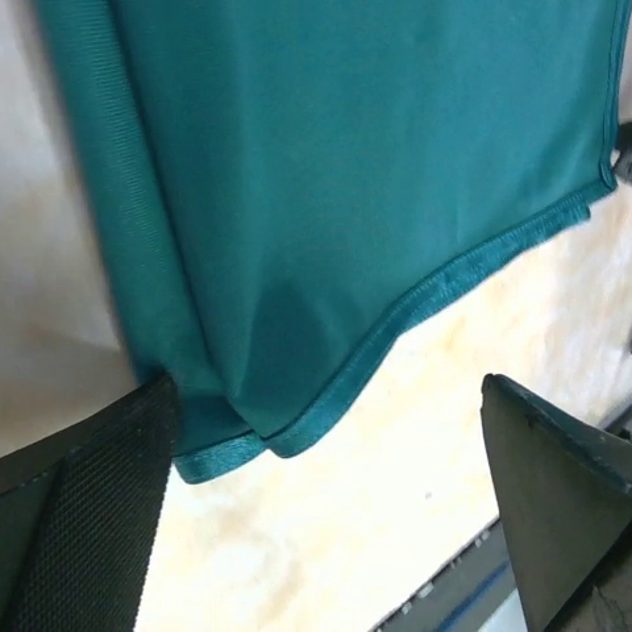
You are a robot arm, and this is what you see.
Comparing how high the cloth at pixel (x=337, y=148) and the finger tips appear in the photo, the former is higher.
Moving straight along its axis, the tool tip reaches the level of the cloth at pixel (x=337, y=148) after 2.4 inches.
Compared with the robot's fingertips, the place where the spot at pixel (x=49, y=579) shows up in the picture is lower.
